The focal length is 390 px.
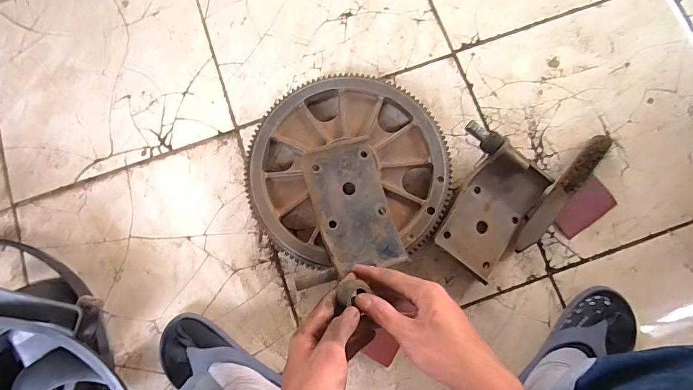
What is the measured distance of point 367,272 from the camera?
0.38 m

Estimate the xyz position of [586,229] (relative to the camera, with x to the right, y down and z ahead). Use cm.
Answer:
(38.4, 5.5, 62.0)

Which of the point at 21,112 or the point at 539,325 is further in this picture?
the point at 21,112

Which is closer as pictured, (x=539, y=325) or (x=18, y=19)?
(x=539, y=325)

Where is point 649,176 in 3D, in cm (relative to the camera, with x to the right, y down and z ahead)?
(49.6, -3.0, 63.5)

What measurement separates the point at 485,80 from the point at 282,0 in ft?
1.29

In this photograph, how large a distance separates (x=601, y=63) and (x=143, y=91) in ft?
2.63

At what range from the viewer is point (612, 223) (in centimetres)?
62.0

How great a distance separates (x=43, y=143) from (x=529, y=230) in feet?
2.75

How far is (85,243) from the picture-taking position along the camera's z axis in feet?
2.12

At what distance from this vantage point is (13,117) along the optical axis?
686 mm

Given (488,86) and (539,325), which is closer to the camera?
(539,325)

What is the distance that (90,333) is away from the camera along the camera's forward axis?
0.55m

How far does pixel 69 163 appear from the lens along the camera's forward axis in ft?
2.22

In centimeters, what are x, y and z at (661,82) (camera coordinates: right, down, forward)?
(53.0, -18.9, 65.4)

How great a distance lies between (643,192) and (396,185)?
15.94 inches

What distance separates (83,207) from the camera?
2.177ft

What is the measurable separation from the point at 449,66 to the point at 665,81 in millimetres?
359

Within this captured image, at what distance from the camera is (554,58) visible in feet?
2.19

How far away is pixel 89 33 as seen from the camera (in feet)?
2.32

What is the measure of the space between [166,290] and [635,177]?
789 millimetres
